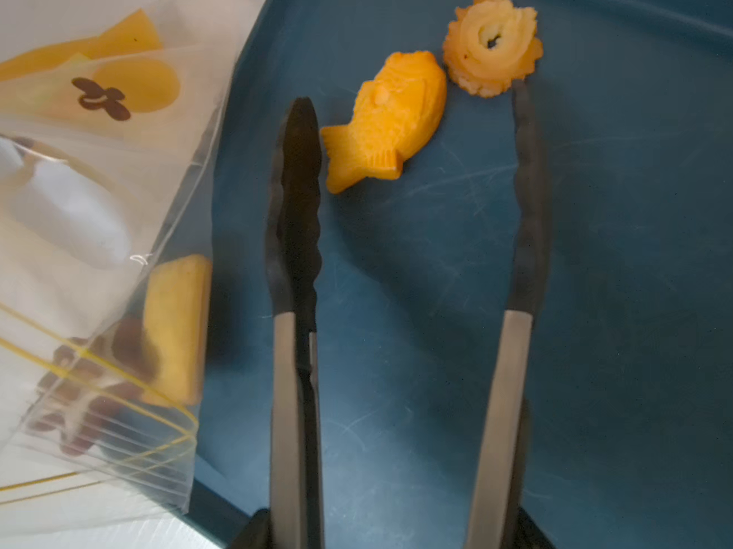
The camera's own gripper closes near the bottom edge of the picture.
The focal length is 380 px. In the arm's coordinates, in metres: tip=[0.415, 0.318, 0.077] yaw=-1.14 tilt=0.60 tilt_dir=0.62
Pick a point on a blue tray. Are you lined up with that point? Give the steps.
Blue tray: at (709, 277)
Where the gripper would land if lowered vertically: (401, 470)
Offset right in the picture: about 0.118 m
Offset up in the picture: about 0.071 m
Picture right, in the arm's axes = (cos(yaw), sin(yaw)) = (cos(-1.14), sin(-1.14)) = (0.418, -0.909)
Picture up, in the arm's axes = (-sin(yaw), cos(yaw)) = (0.909, 0.418)
Move = offset right * picture right + offset up * picture up = 0.118 * (0.418, -0.909) + 0.071 * (0.909, 0.418) = (0.114, -0.078) m
Target = tip + move = (0.415, 0.318) + (0.114, -0.078) = (0.529, 0.240) m
Length of the move = sqrt(0.114^2 + (-0.078)^2) = 0.138 m
Lined up (within 0.02 m)? 0.138 >= 0.02, so no
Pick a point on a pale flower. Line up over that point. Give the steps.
Pale flower: at (492, 43)
Where the gripper would land if lowered vertically: (401, 470)
Offset right in the picture: about 0.038 m
Offset up in the picture: about 0.165 m
Picture right, in the arm's axes = (cos(yaw), sin(yaw)) = (cos(-1.14), sin(-1.14)) = (0.418, -0.909)
Picture up, in the arm's axes = (-sin(yaw), cos(yaw)) = (0.909, 0.418)
Move = offset right * picture right + offset up * picture up = 0.038 * (0.418, -0.909) + 0.165 * (0.909, 0.418) = (0.166, 0.034) m
Target = tip + move = (0.415, 0.318) + (0.166, 0.034) = (0.581, 0.352) m
Length of the move = sqrt(0.166^2 + 0.034^2) = 0.169 m
Lined up already (within 0.02 m)? 0.169 >= 0.02, so no
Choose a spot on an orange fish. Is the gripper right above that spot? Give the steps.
Orange fish: at (386, 119)
Where the gripper would land if lowered vertically: (401, 470)
Offset right in the picture: about -0.005 m
Offset up in the picture: about 0.131 m
Picture right, in the arm's axes = (cos(yaw), sin(yaw)) = (cos(-1.14), sin(-1.14)) = (0.418, -0.909)
Picture up, in the arm's axes = (-sin(yaw), cos(yaw)) = (0.909, 0.418)
Move = offset right * picture right + offset up * picture up = -0.005 * (0.418, -0.909) + 0.131 * (0.909, 0.418) = (0.117, 0.059) m
Target = tip + move = (0.415, 0.318) + (0.117, 0.059) = (0.532, 0.377) m
Length of the move = sqrt(0.117^2 + 0.059^2) = 0.131 m
Lined up (within 0.02 m)? 0.131 >= 0.02, so no
